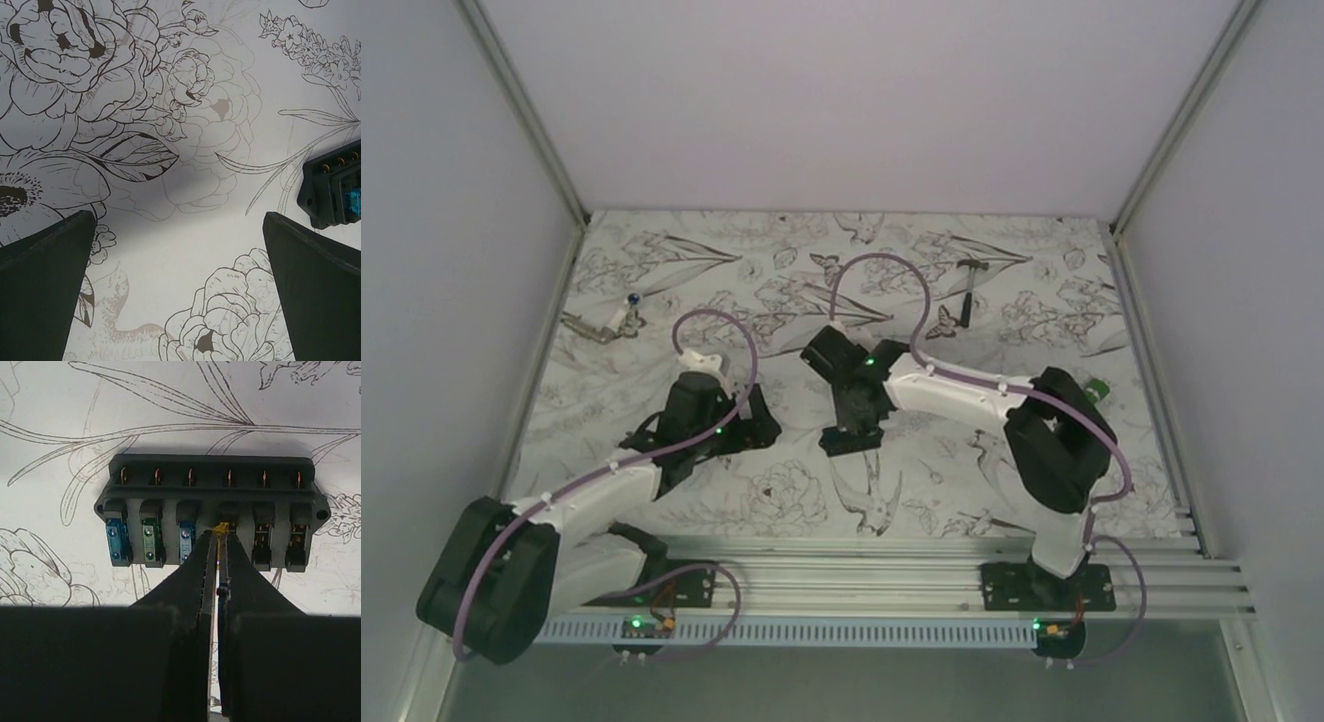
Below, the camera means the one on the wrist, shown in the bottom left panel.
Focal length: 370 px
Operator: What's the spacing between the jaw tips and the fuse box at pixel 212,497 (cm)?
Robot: 2.0 cm.
